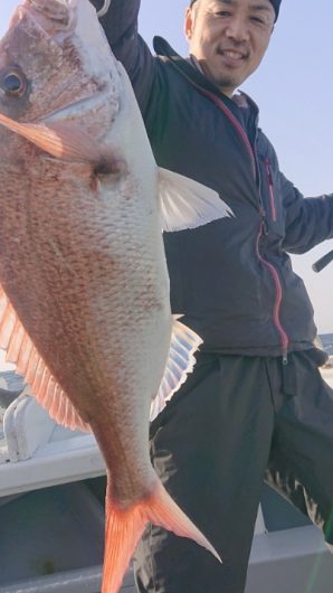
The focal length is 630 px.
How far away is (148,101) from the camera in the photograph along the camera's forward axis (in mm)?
2193

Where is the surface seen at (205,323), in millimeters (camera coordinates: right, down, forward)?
(124, 88, 2040)

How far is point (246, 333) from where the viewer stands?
2.04 meters

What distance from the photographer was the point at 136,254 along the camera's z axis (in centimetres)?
151

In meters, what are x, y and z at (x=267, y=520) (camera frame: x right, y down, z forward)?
(0.51, 1.13, 3.18)

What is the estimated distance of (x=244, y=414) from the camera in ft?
6.48

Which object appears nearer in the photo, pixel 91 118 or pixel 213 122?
pixel 91 118

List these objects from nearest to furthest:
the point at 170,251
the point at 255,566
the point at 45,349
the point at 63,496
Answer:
the point at 45,349, the point at 170,251, the point at 255,566, the point at 63,496

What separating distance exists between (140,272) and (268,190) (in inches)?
36.9

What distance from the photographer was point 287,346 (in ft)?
7.01

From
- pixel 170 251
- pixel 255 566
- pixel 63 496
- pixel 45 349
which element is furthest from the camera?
pixel 63 496

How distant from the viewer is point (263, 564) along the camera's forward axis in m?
2.70

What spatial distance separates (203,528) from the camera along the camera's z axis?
1.84 metres

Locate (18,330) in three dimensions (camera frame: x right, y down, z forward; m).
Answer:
(-0.36, 0.08, 1.55)

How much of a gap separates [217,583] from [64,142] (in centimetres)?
130

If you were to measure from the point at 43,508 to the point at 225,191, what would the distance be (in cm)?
200

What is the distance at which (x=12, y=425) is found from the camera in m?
2.67

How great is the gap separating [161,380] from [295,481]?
0.78 metres

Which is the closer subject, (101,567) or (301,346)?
(301,346)

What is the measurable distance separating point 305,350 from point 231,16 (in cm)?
130

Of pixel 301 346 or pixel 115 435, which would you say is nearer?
pixel 115 435

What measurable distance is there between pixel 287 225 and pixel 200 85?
88 centimetres

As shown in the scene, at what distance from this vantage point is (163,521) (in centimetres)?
154
